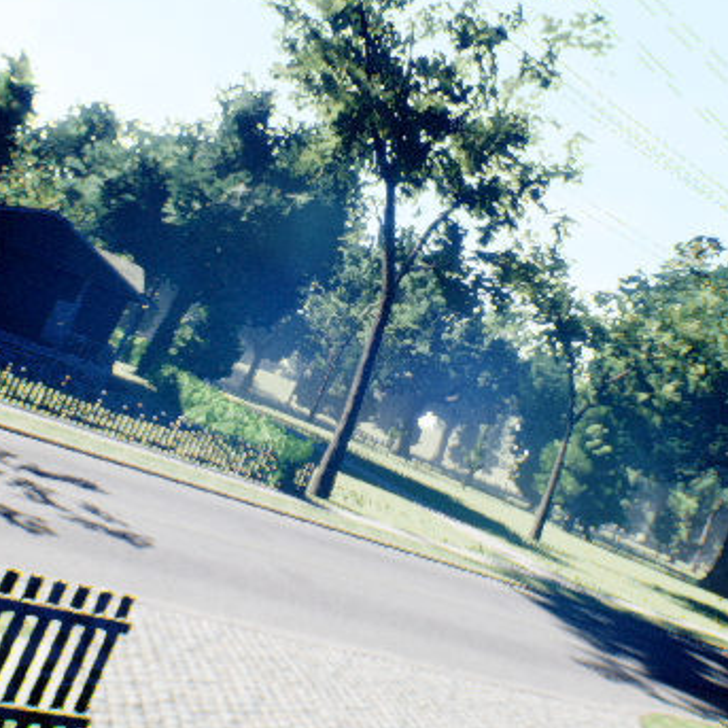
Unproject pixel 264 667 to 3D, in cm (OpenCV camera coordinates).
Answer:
(-127, 382, 924)

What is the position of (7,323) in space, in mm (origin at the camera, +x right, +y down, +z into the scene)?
(-17657, -2201, 34051)

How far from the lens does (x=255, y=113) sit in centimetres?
4778

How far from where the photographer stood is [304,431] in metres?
65.0

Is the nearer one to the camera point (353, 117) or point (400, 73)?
point (400, 73)

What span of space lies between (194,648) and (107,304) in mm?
30090

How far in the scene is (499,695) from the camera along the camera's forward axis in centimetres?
1205

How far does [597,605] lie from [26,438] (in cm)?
2131

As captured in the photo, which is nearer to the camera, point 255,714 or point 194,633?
point 255,714

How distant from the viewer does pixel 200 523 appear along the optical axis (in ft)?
50.8

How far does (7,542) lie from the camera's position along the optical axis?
394 inches

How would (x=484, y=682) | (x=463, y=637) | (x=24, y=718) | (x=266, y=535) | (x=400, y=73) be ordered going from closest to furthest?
(x=24, y=718)
(x=484, y=682)
(x=463, y=637)
(x=266, y=535)
(x=400, y=73)

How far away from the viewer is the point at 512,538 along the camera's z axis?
42.6 m

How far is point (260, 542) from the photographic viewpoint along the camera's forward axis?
1596cm

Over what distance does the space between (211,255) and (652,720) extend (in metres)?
41.1

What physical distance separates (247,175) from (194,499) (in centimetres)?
3602

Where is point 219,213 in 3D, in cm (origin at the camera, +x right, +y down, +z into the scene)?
(-940, -1002, 4363)

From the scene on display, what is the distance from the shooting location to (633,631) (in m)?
25.2

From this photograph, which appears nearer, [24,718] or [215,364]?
[24,718]

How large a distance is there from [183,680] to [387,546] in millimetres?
14436

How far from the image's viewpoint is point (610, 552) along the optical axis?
229 ft

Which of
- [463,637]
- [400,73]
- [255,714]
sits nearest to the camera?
[255,714]

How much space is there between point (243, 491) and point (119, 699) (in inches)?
539
